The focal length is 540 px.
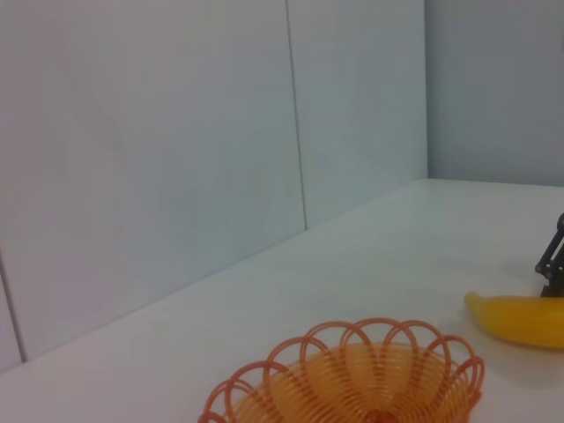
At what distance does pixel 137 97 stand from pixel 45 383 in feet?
0.838

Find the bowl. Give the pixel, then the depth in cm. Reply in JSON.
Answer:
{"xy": [352, 379], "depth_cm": 34.5}

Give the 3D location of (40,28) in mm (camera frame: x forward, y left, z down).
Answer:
(422, 183, -145)

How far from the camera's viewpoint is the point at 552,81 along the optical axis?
804 millimetres

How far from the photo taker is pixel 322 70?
2.307 ft

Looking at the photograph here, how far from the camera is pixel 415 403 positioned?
329 millimetres

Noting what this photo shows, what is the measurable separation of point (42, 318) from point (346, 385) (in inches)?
10.46

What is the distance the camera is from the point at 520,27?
0.811 meters

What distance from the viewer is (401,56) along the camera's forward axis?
2.792 feet

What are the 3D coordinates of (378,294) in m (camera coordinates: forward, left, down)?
(0.511, -0.097, 0.077)

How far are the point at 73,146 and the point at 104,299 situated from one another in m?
0.142

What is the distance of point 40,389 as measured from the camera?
41.0 cm

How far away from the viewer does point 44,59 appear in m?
0.427

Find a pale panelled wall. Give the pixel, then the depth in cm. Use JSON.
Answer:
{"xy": [177, 158], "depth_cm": 53.9}

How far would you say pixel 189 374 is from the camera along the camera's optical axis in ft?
1.340

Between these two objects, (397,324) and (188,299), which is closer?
(397,324)

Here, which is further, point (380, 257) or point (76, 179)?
point (380, 257)

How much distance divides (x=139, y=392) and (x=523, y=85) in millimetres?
728

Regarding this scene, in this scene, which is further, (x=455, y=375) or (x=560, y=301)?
(x=560, y=301)
